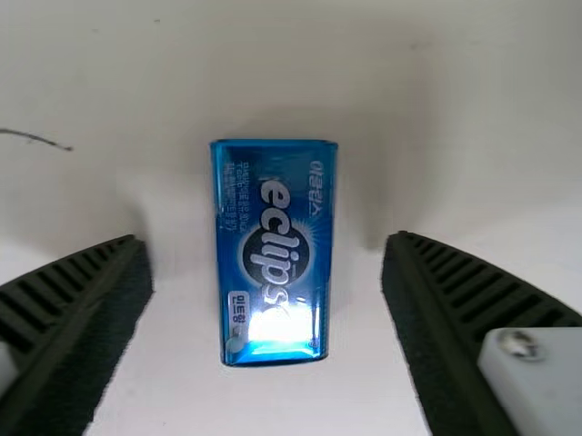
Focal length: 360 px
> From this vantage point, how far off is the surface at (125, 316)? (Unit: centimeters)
10.1 cm
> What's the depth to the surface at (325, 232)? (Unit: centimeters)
11.1 cm
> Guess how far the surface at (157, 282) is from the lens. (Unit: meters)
0.128 m
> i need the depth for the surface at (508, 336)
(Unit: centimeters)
6.5 cm
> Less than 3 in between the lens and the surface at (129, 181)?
No
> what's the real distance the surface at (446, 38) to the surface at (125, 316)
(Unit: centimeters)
13.1 cm
